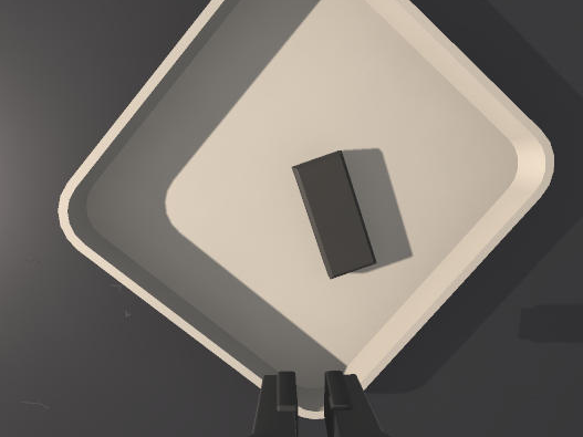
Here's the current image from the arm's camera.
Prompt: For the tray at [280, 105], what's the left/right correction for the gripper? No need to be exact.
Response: left: 0.01m

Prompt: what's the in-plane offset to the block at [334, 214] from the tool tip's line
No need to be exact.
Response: right: 0.01m, up: 0.05m

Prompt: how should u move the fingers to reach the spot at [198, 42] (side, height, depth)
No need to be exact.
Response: left: 0.04m, up: 0.12m, forward: 0.05m

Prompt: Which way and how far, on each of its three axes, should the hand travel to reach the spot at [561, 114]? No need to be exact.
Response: right: 0.12m, up: 0.10m, forward: 0.07m

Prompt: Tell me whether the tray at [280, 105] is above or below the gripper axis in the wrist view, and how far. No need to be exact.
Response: up: 0.10m

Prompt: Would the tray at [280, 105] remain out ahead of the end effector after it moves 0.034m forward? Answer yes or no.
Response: yes

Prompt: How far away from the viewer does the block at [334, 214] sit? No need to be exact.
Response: 0.19m

